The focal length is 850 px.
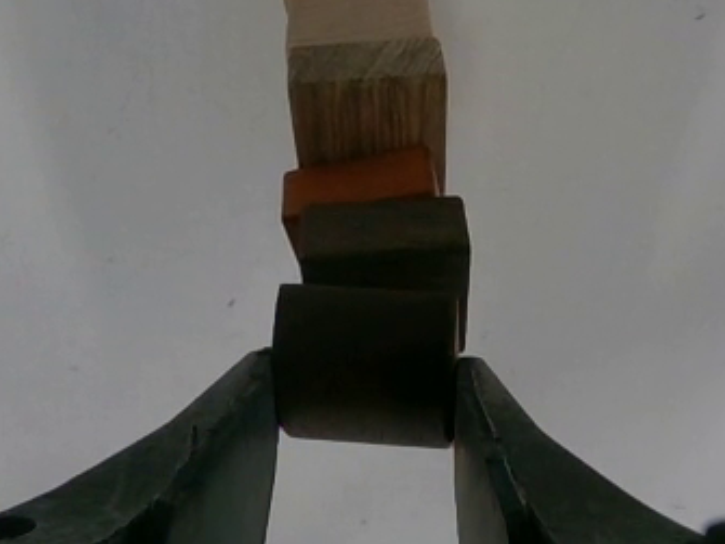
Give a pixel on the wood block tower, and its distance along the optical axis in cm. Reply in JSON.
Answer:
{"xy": [366, 159], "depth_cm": 16.5}

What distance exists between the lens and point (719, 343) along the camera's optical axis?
312mm

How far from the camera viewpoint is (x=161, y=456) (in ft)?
0.32

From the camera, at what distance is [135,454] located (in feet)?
0.32

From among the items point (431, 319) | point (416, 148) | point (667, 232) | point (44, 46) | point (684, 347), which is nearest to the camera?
point (431, 319)

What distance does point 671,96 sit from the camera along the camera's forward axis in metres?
0.23

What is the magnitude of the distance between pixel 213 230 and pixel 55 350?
85mm

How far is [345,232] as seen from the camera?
0.498 feet

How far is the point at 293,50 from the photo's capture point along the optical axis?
0.17m

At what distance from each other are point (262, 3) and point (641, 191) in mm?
127

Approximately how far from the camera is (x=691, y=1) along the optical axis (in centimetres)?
20.9

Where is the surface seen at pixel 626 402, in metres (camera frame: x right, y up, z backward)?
(0.106, -0.052, -0.339)

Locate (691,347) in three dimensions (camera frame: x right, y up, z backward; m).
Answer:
(0.124, -0.028, -0.314)

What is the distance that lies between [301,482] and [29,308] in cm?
14.6

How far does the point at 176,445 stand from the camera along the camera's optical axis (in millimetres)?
100

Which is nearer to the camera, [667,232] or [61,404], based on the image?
[667,232]

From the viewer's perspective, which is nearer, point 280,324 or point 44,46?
point 280,324

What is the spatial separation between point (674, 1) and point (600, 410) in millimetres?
184
